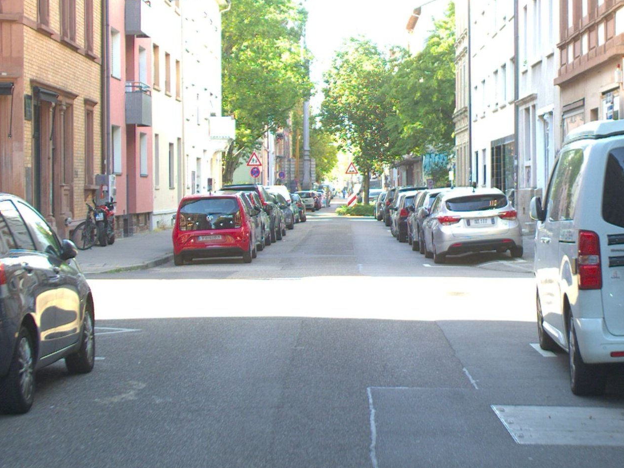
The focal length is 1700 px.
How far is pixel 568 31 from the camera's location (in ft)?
149

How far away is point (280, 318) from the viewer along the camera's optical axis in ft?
62.1

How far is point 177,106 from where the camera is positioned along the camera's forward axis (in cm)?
6019

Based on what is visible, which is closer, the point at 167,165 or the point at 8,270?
the point at 8,270

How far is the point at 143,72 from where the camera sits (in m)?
52.5

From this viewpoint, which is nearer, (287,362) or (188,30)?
(287,362)

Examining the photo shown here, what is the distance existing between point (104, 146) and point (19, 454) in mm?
34636

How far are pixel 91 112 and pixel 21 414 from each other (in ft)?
98.5

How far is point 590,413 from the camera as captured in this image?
1137cm

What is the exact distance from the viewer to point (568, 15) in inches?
1791

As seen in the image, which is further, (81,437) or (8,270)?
(8,270)

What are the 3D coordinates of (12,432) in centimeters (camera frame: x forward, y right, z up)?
(1068, -187, -122)

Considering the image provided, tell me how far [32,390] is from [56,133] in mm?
26624

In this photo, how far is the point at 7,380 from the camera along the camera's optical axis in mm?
11461

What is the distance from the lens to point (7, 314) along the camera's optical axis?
36.4 feet

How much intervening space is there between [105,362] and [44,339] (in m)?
2.13

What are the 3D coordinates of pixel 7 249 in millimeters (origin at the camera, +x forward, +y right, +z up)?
(11371, -2022, -102)

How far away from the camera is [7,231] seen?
1142 cm

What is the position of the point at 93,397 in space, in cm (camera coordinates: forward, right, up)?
(1224, -156, -116)

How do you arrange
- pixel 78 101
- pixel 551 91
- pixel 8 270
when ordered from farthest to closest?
pixel 551 91, pixel 78 101, pixel 8 270

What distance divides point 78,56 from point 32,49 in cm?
515

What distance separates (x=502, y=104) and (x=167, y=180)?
15.4 meters

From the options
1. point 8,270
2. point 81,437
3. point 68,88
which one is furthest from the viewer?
point 68,88
